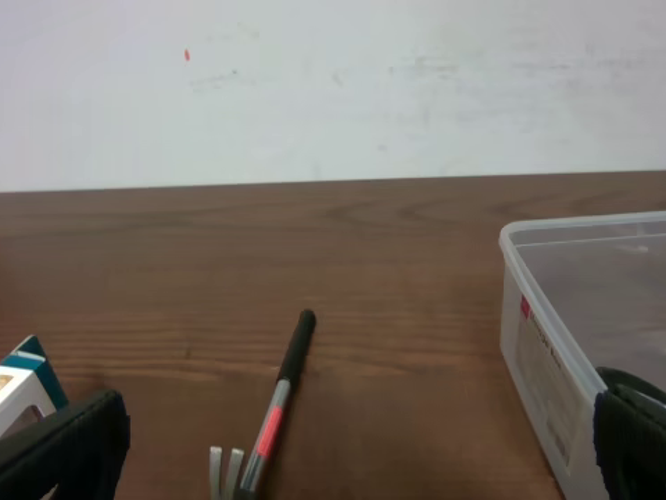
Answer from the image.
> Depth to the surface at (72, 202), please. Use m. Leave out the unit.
0.617
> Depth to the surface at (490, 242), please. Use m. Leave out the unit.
0.459
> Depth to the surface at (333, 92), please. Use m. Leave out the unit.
0.544
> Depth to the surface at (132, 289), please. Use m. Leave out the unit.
0.443
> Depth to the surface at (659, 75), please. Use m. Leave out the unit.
0.497
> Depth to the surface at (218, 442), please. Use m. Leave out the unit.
0.292
